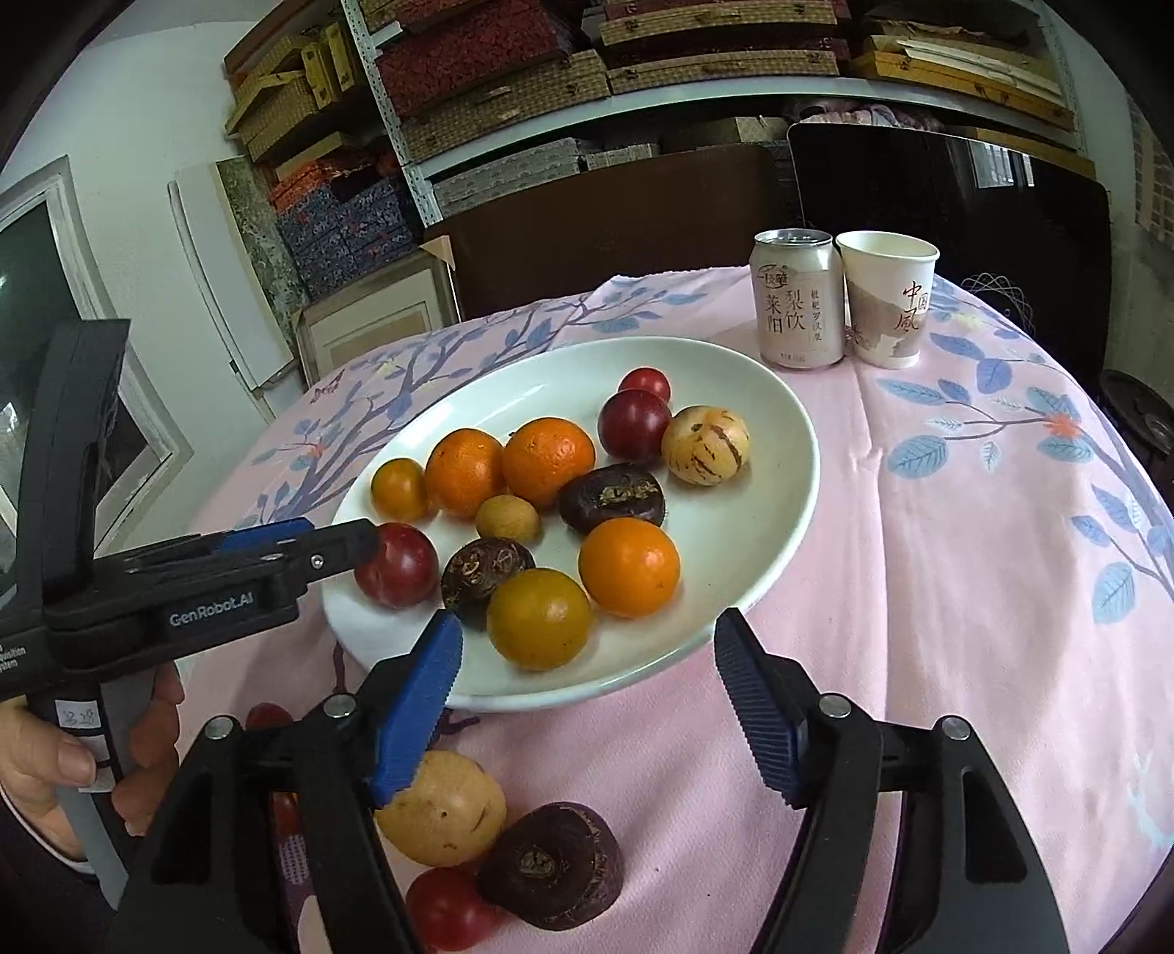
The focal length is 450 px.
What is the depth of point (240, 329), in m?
1.030
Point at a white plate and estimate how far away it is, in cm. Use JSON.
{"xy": [735, 534], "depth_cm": 18.4}
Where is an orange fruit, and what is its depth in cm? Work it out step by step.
Pixel: (629, 564)
Opposite edges: (595, 529), (664, 603)
Size in the image = √((664 - 595)² + (603 - 529)²) = 101 px
Physical size ≈ 3.6 cm
Depth = focal length × physical size / size in the image = 450 × 3.6 / 101 = 16.0 cm
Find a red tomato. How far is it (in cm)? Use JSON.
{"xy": [401, 574], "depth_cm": 18.3}
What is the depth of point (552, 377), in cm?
30.9
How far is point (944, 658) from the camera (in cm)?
11.7
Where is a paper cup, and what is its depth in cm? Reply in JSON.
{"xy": [886, 266], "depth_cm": 19.9}
